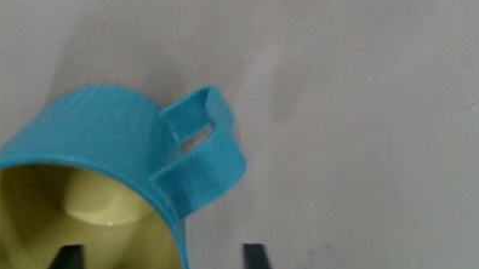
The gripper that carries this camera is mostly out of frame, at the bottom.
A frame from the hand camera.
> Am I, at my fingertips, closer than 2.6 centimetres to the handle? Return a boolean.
False
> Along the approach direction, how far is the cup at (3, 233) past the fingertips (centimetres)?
2.1
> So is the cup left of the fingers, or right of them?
left
